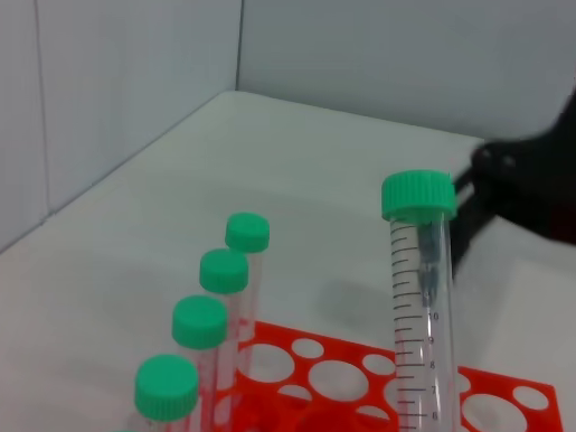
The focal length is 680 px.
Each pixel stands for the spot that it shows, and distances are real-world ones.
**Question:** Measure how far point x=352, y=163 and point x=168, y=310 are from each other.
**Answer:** The Euclidean distance from point x=352, y=163 to point x=168, y=310 measures 11.9in.

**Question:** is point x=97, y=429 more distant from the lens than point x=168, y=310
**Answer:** no

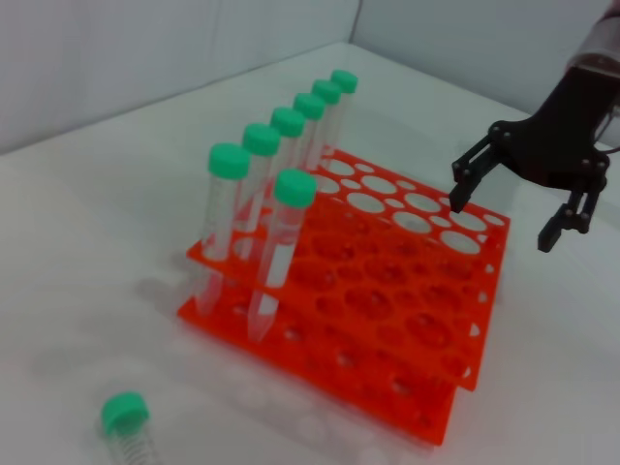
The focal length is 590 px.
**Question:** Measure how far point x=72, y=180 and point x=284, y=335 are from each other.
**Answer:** The Euclidean distance from point x=72, y=180 to point x=284, y=335 measures 8.4in.

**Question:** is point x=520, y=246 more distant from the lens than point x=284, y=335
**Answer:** yes

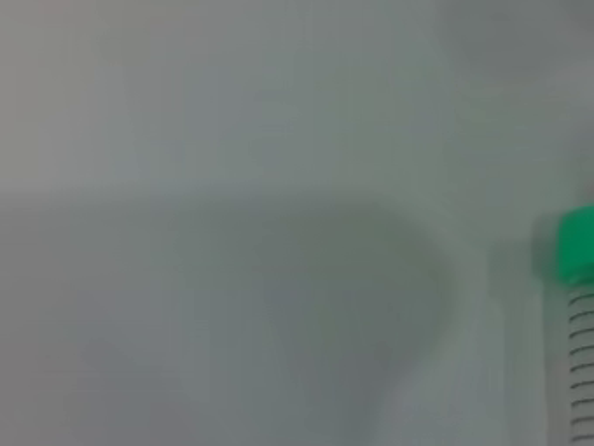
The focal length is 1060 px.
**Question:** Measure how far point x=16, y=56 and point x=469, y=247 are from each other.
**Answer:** The Euclidean distance from point x=16, y=56 to point x=469, y=247 measures 3.7in.

